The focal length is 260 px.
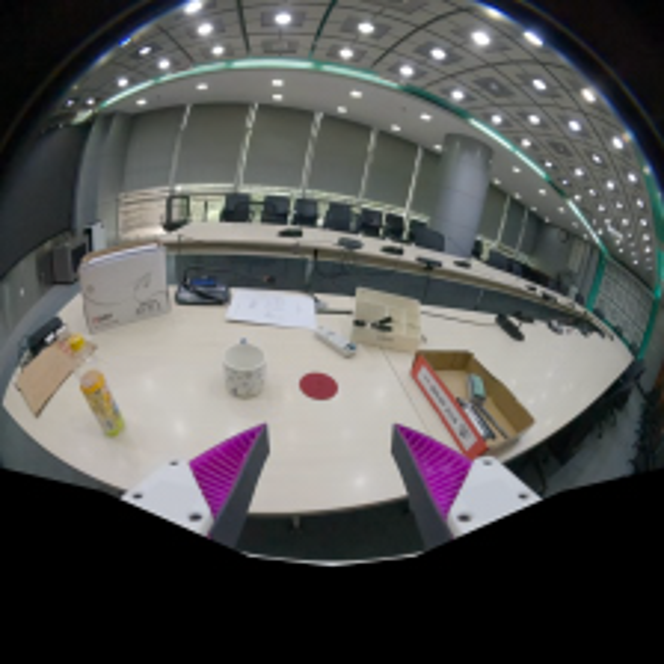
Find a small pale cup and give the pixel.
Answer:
[244,366]

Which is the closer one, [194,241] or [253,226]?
[194,241]

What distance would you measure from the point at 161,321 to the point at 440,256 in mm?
2900

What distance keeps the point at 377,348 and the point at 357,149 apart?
5.673 meters

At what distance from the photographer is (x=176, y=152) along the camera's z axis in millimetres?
3376

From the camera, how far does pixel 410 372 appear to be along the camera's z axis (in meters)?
0.693

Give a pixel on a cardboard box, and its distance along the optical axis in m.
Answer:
(386, 318), 0.730 m

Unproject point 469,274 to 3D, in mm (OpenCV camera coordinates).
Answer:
(1391, -577, 2320)

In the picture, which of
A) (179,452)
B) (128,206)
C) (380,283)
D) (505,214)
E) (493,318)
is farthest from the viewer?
(505,214)

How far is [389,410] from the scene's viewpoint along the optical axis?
56.2 centimetres

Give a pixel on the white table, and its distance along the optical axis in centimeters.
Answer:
(179, 416), 43.1 centimeters

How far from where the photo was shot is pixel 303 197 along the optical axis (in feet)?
16.355

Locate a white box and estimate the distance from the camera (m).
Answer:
[125, 286], 0.583 m

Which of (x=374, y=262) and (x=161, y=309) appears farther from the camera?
(x=374, y=262)

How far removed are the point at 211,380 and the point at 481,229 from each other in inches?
344.82

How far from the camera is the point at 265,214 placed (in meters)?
4.464

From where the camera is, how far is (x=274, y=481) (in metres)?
0.368

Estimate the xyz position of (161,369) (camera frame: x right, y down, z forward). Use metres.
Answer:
(-0.416, 0.092, 0.526)

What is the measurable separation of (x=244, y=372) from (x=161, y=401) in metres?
0.208

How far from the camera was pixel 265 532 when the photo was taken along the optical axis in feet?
2.787

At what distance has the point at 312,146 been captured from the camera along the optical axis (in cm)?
439.5

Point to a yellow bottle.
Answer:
(102,401)

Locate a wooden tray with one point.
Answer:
[51,372]
